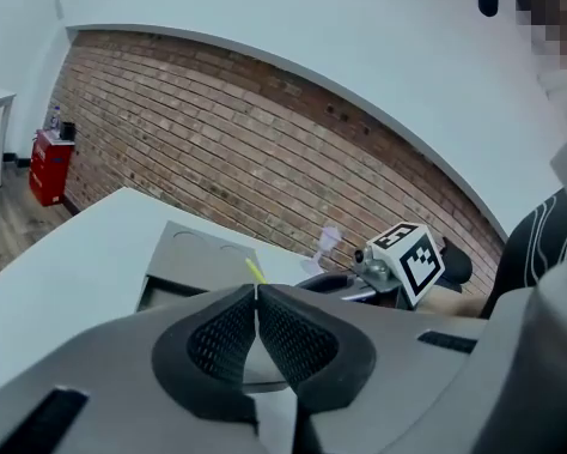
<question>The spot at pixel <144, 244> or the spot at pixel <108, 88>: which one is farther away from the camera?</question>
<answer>spot at pixel <108, 88></answer>
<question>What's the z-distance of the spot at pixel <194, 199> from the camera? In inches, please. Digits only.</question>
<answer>31.8</answer>
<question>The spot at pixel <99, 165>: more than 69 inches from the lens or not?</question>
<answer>no</answer>
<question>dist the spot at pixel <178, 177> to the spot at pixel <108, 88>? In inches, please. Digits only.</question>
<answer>32.3</answer>
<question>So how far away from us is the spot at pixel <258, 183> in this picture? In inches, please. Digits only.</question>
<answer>31.2</answer>
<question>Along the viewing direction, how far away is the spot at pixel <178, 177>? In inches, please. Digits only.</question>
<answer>30.5</answer>
